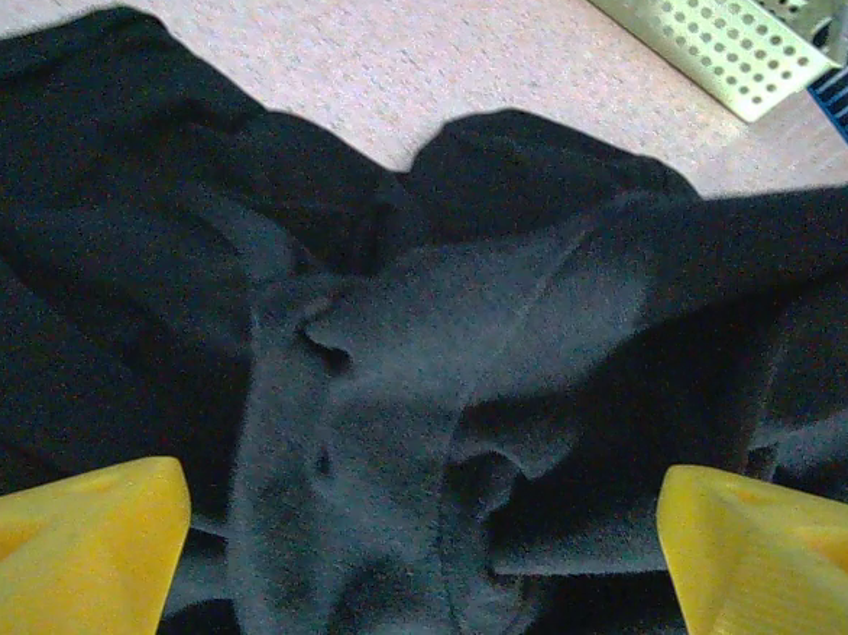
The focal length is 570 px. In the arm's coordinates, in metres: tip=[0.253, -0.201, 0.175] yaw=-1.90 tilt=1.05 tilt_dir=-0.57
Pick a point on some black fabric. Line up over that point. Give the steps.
Black fabric: pixel (424, 382)
Going straight down, the gripper lands at: (334, 532)
Error right in the image: about 0.007 m
Error up in the image: about 0.027 m
Image right, in the arm's axes = (cos(yaw), sin(yaw)) = (cos(-1.90), sin(-1.90)) = (-0.323, -0.946)
Image up, in the arm's axes = (-sin(yaw), cos(yaw)) = (0.946, -0.323)
Move = error right * image right + error up * image up = 0.007 * (-0.323, -0.946) + 0.027 * (0.946, -0.323) = (0.023, -0.015) m
Target = tip + move = (0.253, -0.201) + (0.023, -0.015) = (0.276, -0.216) m
Distance to move = sqrt(0.023^2 + (-0.015)^2) = 0.027 m
Lined up to begin with (within 0.02 m)? 0.027 >= 0.02, so no
